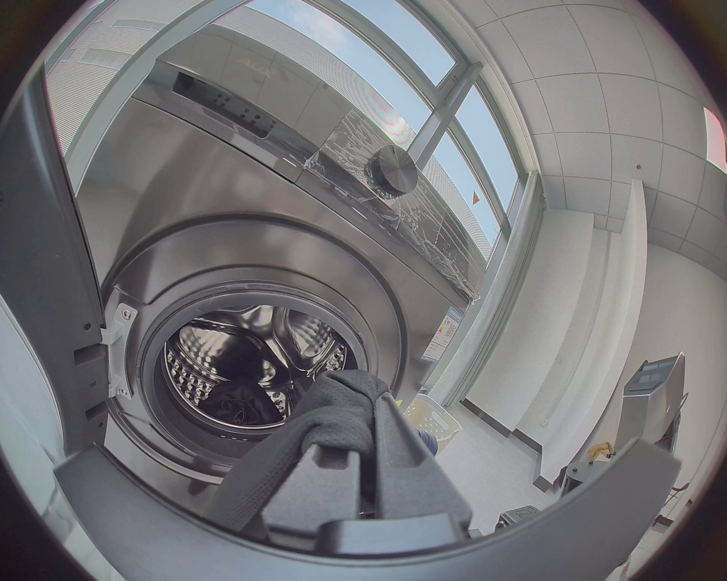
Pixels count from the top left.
What's the distance to the spot at pixel column 398, row 193 from the camera position?
0.203m

Which is nearer to us in this shot, the spot at pixel column 444, row 253 or the spot at pixel column 502, row 152?
the spot at pixel column 444, row 253

I'm checking: the spot at pixel column 454, row 196 further than 2m from the camera? Return a boolean.
false

Give the depth of the spot at pixel column 500, row 438 relative to the camera.
1.473m

depth of the spot at pixel column 381, row 112
0.922m

From the camera, how far is the spot at pixel column 479, row 272?
0.350m

I'd like to know the distance between the spot at pixel column 398, row 193 and the spot at pixel column 444, row 253.
0.120m

